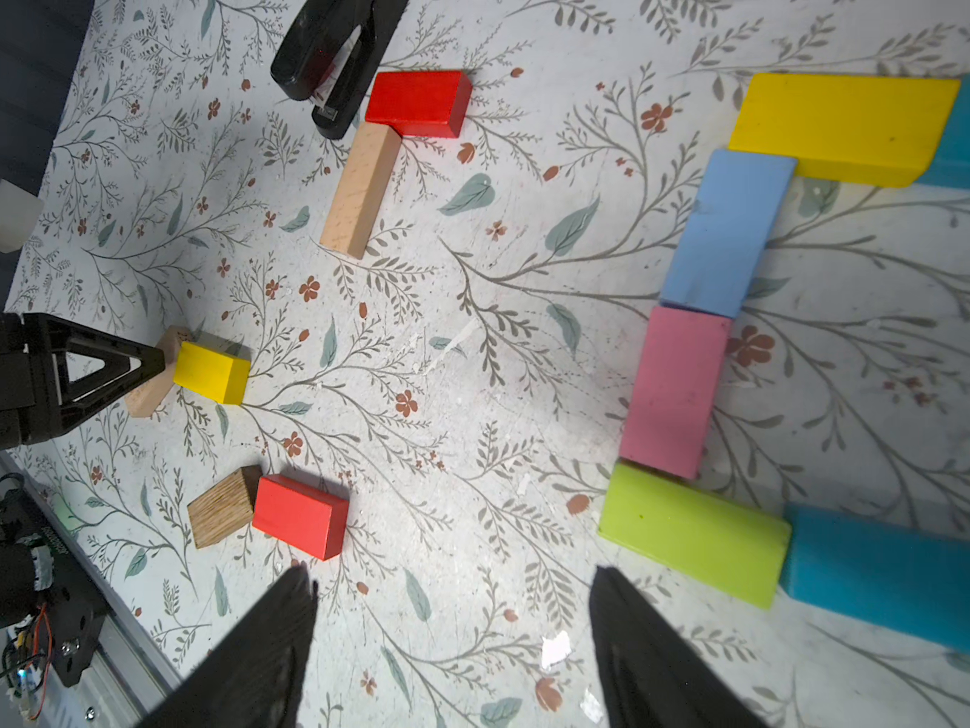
Aiming the tool tip at the pink block located at [685, 344] without moving forward requires 0.09 m to the right and 0.02 m up.
Relative to the jaws, the side-to-side position of the black stapler located at [301, 41] is 0.09 m to the left.
The alignment correction needed for the light wood block located at [370, 165] in the tool frame is 0.05 m to the left and 0.07 m up.
